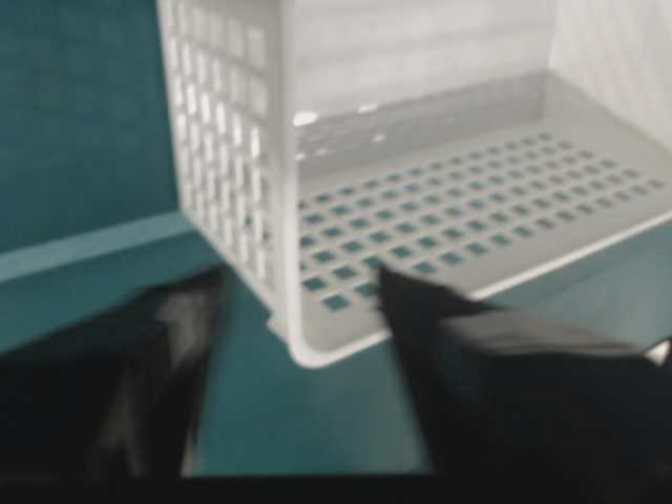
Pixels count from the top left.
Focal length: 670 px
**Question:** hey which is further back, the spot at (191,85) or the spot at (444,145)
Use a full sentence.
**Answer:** When the spot at (191,85) and the spot at (444,145) are compared by camera distance, the farther is the spot at (444,145).

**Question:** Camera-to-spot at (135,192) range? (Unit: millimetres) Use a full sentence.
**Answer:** Looking through the camera, the spot at (135,192) is about 295 millimeters away.

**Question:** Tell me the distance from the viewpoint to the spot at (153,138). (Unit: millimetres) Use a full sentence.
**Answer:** Looking through the camera, the spot at (153,138) is about 292 millimeters away.

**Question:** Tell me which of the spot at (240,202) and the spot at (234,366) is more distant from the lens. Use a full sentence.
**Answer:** Comparing the spot at (234,366) and the spot at (240,202), the more distant object is the spot at (234,366).

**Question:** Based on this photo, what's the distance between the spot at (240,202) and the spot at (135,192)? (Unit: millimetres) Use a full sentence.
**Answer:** The segment joining the spot at (240,202) and the spot at (135,192) has a length of 75 millimeters.

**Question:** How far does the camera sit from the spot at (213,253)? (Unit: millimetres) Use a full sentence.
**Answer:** The spot at (213,253) is at a depth of 332 millimeters.

